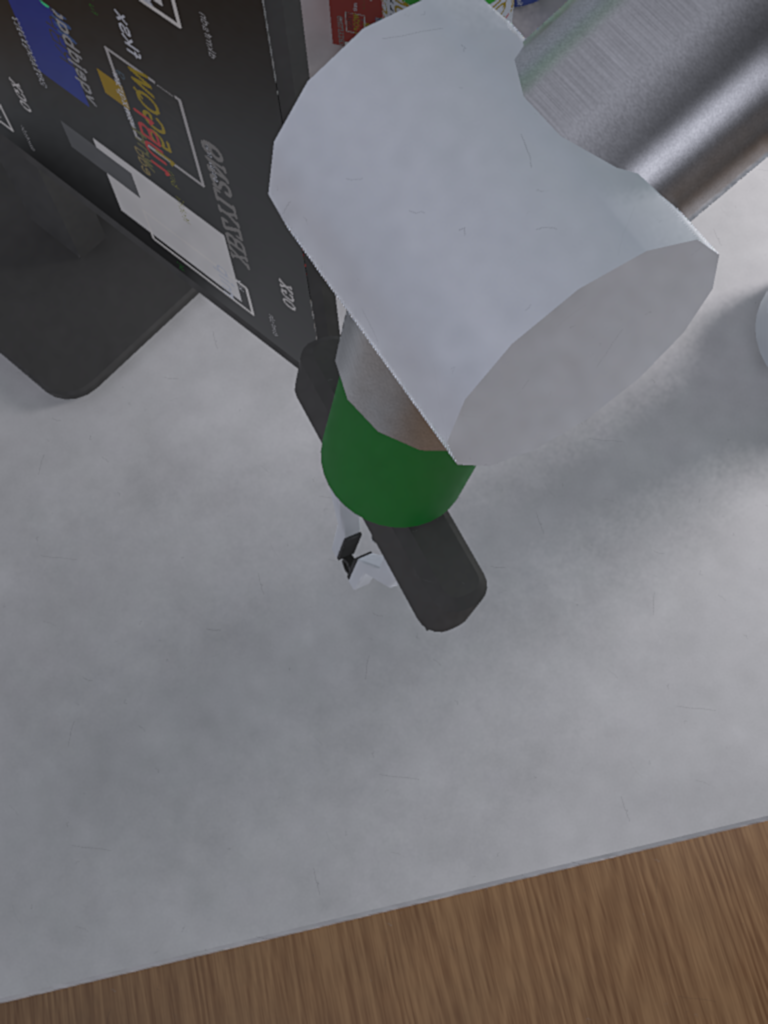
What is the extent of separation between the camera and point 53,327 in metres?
0.76

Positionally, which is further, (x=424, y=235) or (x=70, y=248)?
(x=70, y=248)

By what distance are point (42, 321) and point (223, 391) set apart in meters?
0.14

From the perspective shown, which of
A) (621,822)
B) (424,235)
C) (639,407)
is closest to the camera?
(424,235)

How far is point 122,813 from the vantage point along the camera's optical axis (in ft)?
2.11

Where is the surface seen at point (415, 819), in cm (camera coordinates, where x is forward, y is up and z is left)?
(63.7, -18.4, -1.9)

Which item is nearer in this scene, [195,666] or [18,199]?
[195,666]

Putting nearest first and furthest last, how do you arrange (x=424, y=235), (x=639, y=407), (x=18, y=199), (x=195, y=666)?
(x=424, y=235)
(x=195, y=666)
(x=639, y=407)
(x=18, y=199)

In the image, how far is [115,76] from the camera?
0.47 metres

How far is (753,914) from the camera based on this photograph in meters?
1.36

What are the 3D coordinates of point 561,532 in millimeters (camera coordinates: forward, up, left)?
(703, -14, -117)

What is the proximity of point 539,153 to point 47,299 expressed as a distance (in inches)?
22.56

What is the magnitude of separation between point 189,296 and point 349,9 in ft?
0.88

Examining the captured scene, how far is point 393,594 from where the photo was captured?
2.262 feet

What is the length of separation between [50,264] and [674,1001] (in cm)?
114.0

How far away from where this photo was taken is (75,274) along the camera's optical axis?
2.545 ft

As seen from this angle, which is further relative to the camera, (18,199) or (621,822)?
(18,199)

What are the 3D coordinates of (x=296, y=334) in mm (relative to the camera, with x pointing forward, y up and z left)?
(556, 93, 46)

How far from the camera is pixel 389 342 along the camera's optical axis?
29.8cm

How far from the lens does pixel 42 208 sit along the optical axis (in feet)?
2.47

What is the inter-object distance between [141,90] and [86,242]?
0.33m

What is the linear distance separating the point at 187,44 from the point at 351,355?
0.487 feet

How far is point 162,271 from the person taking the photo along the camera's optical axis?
77.5cm
